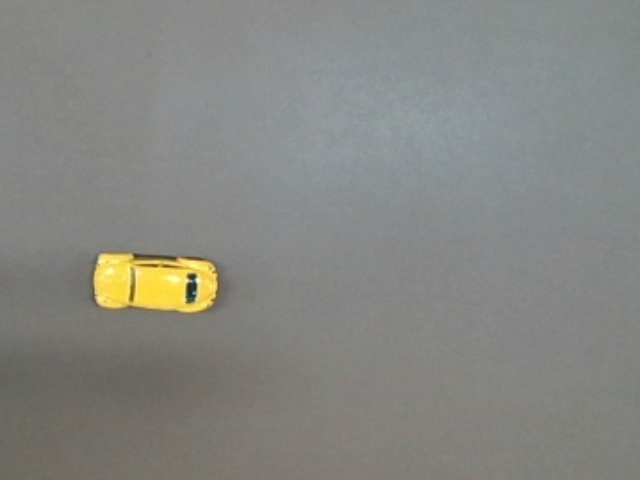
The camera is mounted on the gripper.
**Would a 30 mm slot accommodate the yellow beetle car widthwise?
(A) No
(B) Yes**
(A)

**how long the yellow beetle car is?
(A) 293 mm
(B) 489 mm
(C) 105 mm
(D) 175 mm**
(C)

